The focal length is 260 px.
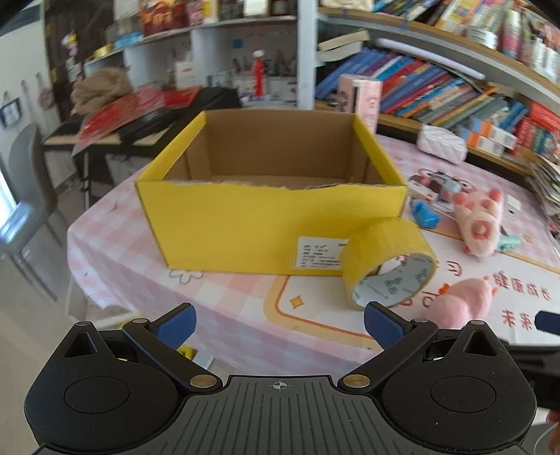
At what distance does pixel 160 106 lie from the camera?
0.624 m

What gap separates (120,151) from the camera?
0.576 meters

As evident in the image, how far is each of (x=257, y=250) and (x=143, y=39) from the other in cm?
100.1

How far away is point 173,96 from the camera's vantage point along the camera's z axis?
68.0cm

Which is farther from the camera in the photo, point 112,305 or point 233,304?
point 112,305

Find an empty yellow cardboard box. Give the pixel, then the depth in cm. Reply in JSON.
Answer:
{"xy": [245, 224], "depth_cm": 22.8}

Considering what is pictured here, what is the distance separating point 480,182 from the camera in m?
0.466

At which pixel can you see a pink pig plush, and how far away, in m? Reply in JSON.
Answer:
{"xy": [479, 220], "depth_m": 0.273}

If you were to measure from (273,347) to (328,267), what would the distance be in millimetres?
98

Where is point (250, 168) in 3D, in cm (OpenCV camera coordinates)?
(-5.0, -11.7, 40.6)

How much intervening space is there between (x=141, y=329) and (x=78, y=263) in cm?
43.7

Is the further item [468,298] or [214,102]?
[214,102]

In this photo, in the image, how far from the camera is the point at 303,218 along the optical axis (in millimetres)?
220

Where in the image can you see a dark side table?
(164, 139)

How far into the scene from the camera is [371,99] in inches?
16.04

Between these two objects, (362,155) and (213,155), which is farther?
(213,155)

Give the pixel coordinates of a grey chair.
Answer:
[24, 209]

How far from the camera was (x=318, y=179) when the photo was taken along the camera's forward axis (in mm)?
419

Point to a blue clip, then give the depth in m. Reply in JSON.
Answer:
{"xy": [425, 213], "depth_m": 0.329}

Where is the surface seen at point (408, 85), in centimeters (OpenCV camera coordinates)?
(34.4, -42.4, 55.8)

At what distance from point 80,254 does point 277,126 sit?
0.398 metres

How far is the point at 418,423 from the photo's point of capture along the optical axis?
4.1cm
